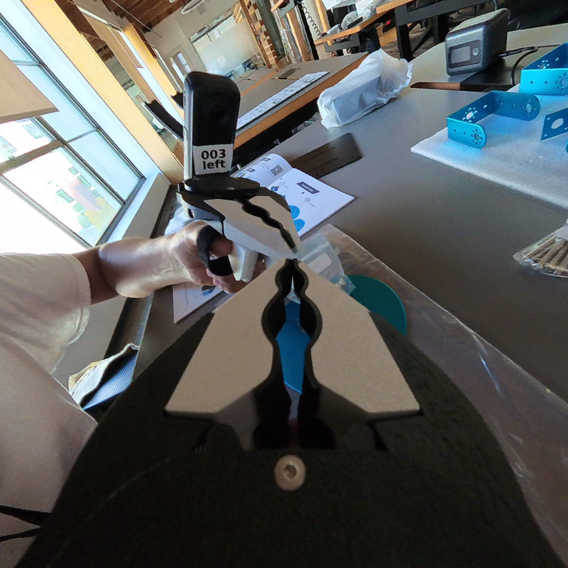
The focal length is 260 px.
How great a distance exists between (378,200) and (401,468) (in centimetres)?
31.6

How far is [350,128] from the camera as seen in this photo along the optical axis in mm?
522

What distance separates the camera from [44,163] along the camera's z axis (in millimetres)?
2712

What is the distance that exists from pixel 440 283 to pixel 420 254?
0.126ft

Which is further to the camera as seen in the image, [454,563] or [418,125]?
[418,125]

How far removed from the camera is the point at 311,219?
0.363m

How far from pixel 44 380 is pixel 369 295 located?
0.426m

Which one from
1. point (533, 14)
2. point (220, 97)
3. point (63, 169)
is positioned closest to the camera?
point (220, 97)

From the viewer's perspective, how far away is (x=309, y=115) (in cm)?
101.6

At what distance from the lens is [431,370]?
0.235ft

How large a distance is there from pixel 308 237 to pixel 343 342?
265 millimetres

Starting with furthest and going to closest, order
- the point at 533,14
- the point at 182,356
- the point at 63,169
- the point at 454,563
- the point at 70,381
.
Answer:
the point at 63,169, the point at 533,14, the point at 70,381, the point at 182,356, the point at 454,563

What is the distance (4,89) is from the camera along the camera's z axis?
2.349m

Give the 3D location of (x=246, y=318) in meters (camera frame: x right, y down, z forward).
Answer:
(-0.013, 0.012, 0.094)

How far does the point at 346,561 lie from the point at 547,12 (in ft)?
6.701

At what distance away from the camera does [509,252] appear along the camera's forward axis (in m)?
0.193

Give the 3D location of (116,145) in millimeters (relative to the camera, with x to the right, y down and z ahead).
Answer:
(-2506, -2088, 4176)

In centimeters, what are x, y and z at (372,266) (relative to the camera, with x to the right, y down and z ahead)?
(8.6, -1.7, 25.1)

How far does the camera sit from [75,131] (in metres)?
3.471

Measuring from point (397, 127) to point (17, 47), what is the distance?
4918mm

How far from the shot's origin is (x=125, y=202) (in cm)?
360.6

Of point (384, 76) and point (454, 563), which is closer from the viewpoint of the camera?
point (454, 563)
